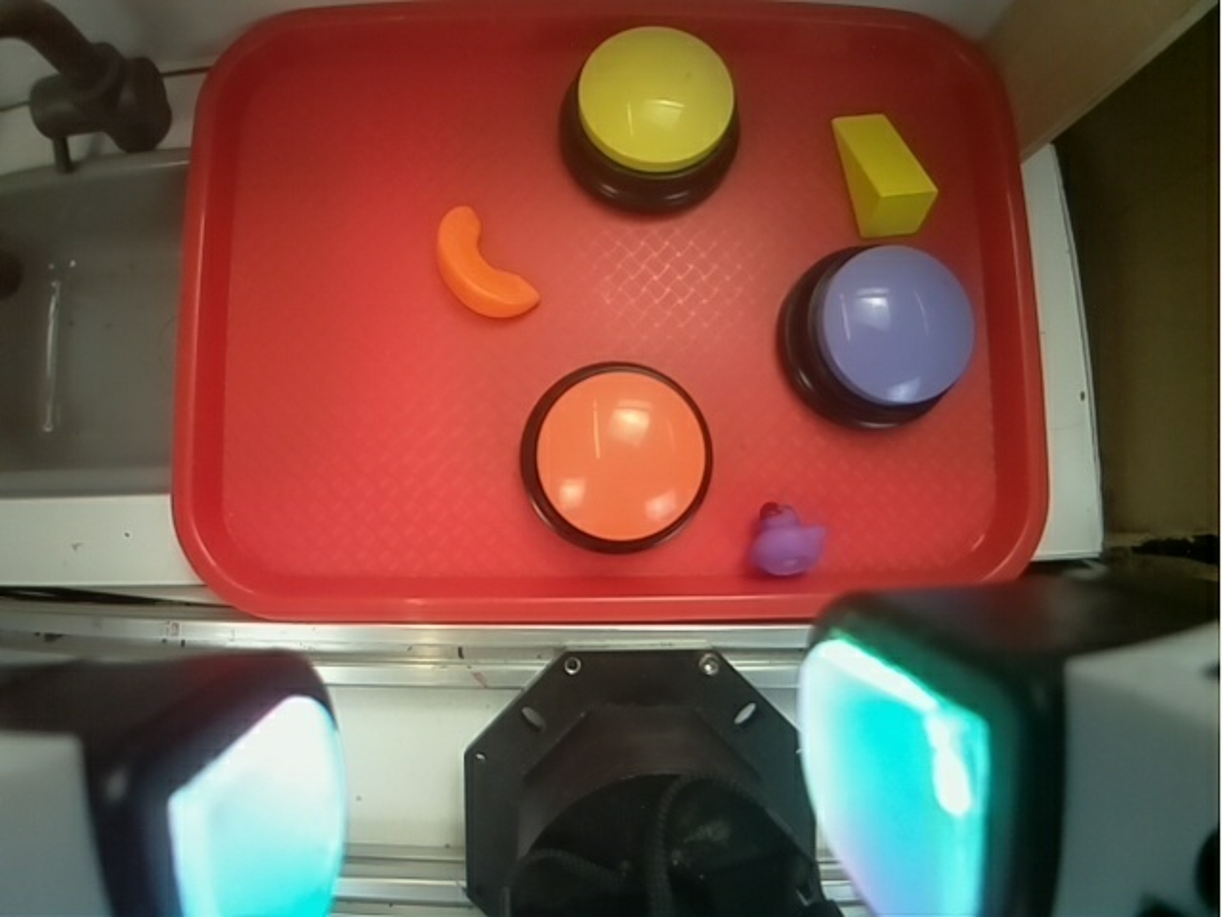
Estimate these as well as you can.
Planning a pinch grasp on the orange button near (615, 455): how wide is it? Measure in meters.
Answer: Close to 0.083 m.
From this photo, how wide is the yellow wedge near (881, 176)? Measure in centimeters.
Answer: About 3.6 cm across.
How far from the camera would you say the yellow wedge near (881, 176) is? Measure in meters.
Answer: Roughly 0.298 m.
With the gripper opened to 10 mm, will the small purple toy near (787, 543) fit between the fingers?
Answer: nope
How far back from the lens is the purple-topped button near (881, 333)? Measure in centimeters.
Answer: Maybe 28.0 cm.
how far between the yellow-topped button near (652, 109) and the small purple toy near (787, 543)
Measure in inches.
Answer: Around 8.1 in, point to point.
